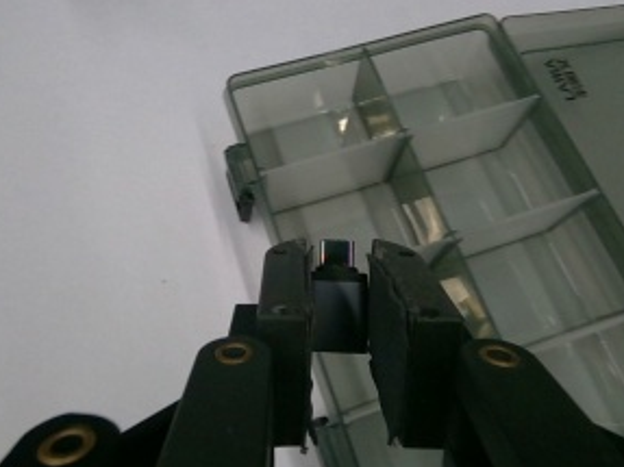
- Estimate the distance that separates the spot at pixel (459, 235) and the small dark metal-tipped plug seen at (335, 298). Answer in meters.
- approx. 0.108 m
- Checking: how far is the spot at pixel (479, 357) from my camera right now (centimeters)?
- approx. 6.5 cm
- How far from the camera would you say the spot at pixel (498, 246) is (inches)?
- approx. 8.9 in
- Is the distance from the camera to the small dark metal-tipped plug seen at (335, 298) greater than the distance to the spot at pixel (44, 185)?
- no
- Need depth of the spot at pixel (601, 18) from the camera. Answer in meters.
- approx. 0.266 m
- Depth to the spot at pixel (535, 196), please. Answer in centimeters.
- approx. 23.7 cm
